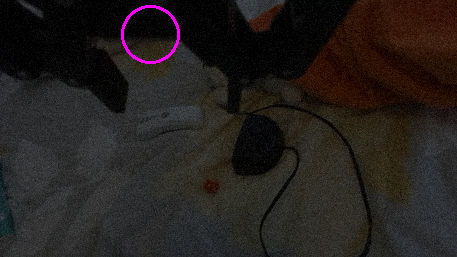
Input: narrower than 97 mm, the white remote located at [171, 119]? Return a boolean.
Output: True
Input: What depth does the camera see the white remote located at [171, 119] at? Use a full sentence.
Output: The camera is separated from the white remote located at [171, 119] by 485 mm.
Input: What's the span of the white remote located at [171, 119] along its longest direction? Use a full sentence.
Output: Physically, the white remote located at [171, 119] is about 132 mm in length.
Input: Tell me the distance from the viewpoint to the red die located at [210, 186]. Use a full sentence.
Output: The estimated depth of the red die located at [210, 186] from the camera is 400 mm.
